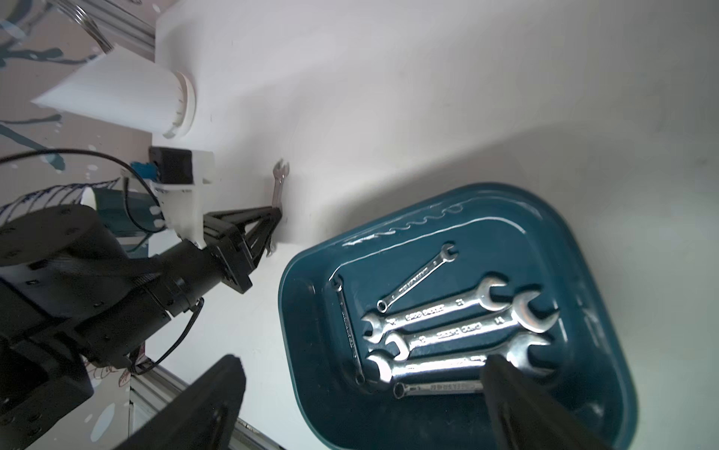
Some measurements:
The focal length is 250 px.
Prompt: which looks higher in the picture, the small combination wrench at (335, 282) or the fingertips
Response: The small combination wrench at (335, 282).

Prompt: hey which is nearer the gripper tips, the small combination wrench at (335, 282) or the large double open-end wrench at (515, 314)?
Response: The large double open-end wrench.

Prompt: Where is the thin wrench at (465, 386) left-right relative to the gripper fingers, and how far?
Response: 9.0 cm to the right.

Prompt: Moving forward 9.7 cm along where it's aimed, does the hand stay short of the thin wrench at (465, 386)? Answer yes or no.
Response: No.

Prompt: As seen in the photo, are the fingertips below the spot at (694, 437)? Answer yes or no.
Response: No.

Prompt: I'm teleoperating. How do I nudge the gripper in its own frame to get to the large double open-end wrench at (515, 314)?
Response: 12.5 cm to the right, 6.7 cm down, 9.2 cm forward.

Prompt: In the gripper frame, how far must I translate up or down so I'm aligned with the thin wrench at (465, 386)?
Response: 13.0 cm down.

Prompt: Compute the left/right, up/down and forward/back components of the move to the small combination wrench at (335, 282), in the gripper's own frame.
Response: 3.1 cm to the left, 9.9 cm down, 16.8 cm forward.

